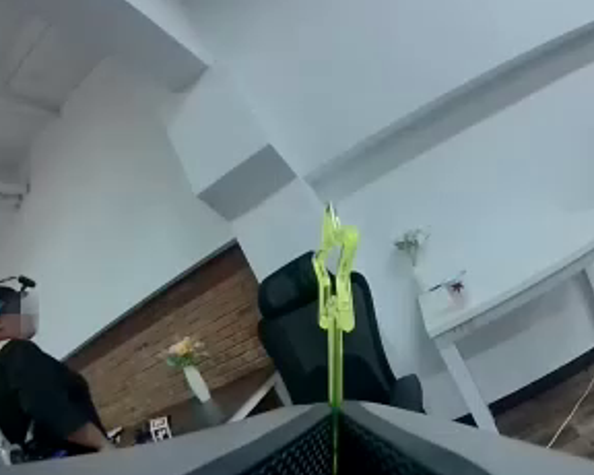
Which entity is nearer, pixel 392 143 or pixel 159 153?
pixel 392 143

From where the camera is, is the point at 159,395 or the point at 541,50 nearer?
the point at 541,50

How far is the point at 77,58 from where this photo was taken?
1851mm

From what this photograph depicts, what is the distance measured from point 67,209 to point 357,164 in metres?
2.02

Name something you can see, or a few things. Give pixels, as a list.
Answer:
- stick (335, 347)

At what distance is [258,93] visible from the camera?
1470 mm

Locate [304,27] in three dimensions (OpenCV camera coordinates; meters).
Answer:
(0.016, -1.050, 1.410)

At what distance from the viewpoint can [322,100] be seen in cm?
137.0

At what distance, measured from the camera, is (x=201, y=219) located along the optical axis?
5.311ft

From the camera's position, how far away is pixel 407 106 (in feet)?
4.10

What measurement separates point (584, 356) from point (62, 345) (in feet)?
11.00

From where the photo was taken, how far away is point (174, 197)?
167.8cm

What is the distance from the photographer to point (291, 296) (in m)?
1.22

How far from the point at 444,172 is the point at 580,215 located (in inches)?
24.67

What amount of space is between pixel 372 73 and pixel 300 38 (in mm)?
424

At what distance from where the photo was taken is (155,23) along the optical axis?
108.0 centimetres

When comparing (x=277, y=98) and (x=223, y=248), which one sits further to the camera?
(x=223, y=248)

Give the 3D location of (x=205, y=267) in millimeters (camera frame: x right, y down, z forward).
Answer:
(-530, 169, 1773)
